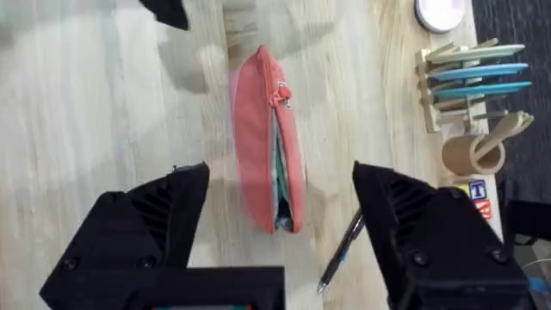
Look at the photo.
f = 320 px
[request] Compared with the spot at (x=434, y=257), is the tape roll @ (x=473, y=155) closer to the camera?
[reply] No
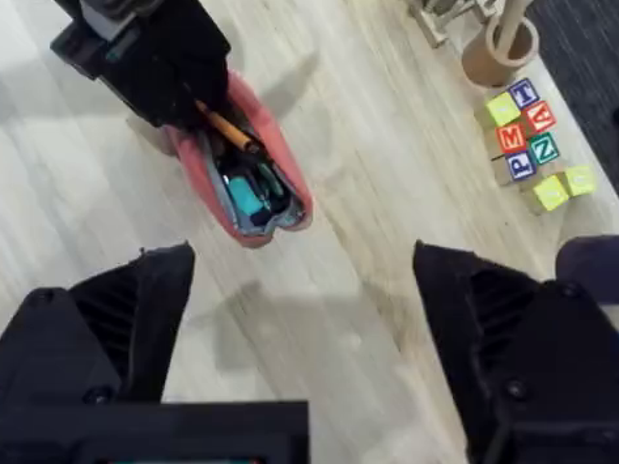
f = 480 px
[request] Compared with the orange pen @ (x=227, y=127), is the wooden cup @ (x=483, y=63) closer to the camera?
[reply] No
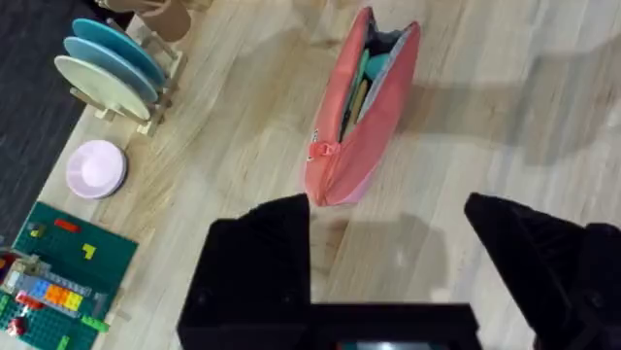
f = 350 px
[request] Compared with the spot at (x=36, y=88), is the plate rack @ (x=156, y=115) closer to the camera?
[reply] Yes
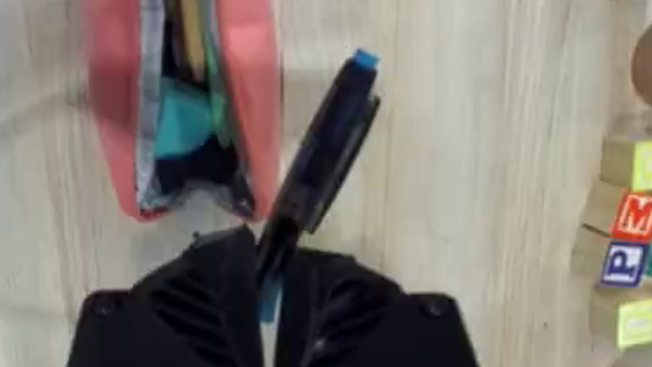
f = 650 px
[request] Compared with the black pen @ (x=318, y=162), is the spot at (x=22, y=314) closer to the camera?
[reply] No
